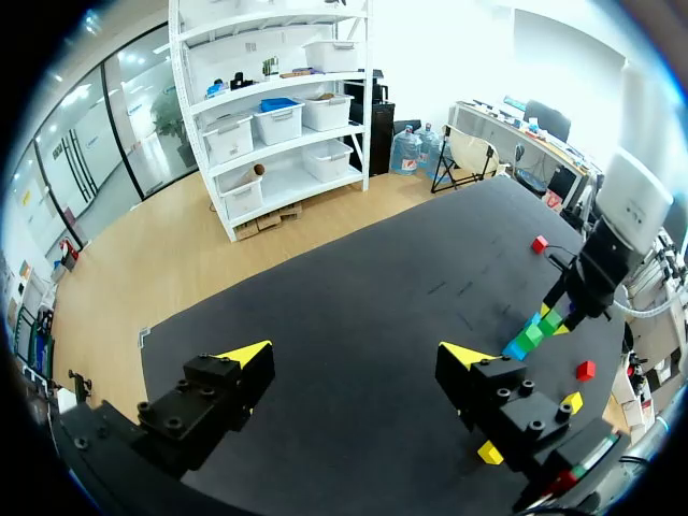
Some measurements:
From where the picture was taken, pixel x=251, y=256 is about 134 centimeters away.
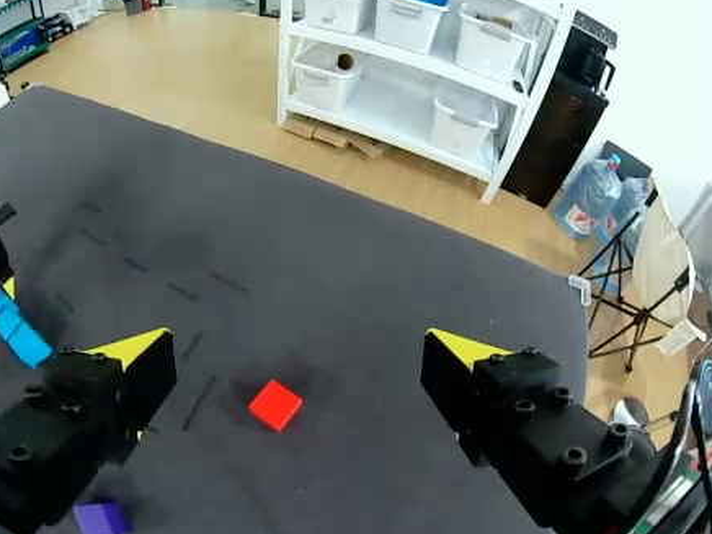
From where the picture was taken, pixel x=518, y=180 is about 156 centimeters away.
